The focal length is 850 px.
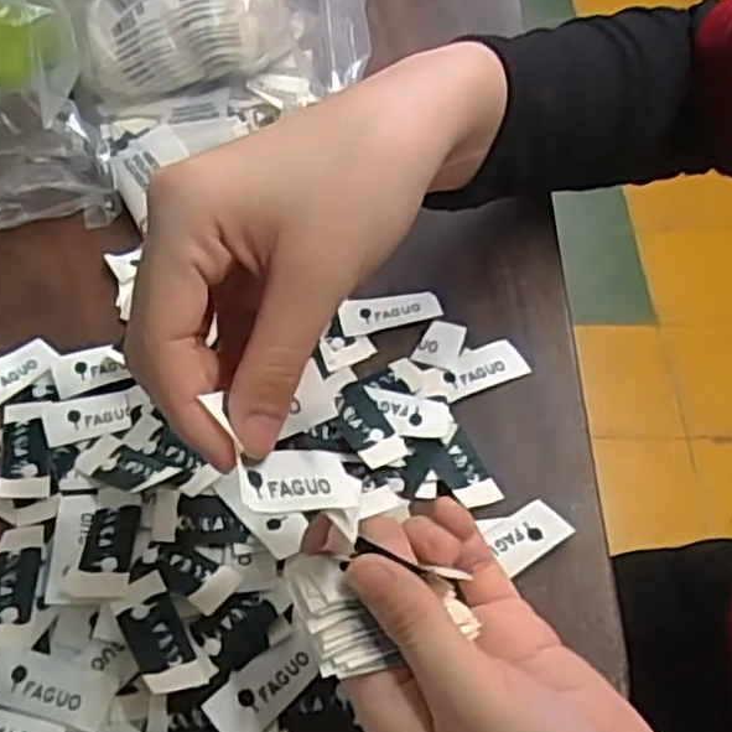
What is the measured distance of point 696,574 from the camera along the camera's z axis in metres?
0.53

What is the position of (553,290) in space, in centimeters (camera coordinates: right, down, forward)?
(8.6, -3.6, 40.1)

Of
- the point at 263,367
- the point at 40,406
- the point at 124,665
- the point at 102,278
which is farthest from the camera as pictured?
the point at 102,278

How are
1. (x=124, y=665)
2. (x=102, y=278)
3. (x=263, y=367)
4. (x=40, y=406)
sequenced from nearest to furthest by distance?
(x=263, y=367), (x=124, y=665), (x=40, y=406), (x=102, y=278)

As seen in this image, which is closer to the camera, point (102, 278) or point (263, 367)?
point (263, 367)

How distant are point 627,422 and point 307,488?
3.321ft

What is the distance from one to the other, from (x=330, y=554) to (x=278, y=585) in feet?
0.15

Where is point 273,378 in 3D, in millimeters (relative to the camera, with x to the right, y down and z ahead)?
(-27, 3, 237)

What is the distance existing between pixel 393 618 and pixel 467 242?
210mm

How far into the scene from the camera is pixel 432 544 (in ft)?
0.91

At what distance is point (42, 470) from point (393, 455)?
142 mm

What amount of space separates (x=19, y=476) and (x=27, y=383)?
4.8 centimetres

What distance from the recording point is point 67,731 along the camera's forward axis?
0.28 meters

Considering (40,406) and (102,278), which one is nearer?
(40,406)

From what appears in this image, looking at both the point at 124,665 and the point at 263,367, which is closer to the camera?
the point at 263,367

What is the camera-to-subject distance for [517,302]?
395 millimetres

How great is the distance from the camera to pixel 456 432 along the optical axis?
0.35 m

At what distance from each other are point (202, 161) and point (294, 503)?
0.332ft

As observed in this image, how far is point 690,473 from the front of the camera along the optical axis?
1162 millimetres

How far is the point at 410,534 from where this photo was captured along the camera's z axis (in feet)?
0.93

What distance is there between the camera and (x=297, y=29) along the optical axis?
19.53 inches

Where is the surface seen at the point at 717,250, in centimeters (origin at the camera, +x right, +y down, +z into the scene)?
(51.9, -17.5, 129.9)

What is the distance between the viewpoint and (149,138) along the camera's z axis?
408mm
